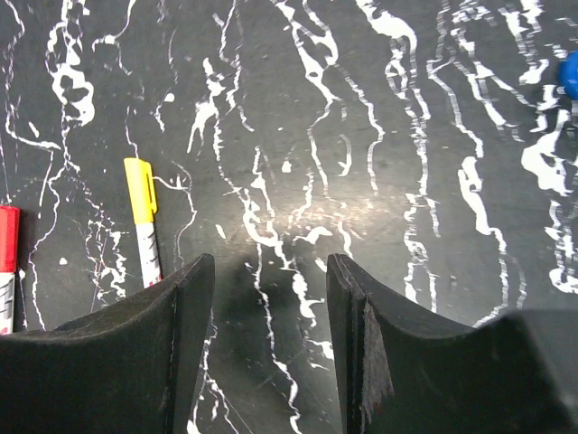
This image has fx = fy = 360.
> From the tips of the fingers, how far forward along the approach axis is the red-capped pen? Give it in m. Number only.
0.039
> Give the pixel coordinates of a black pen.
no black pen in view
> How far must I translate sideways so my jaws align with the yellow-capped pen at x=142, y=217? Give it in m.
0.082 to the left
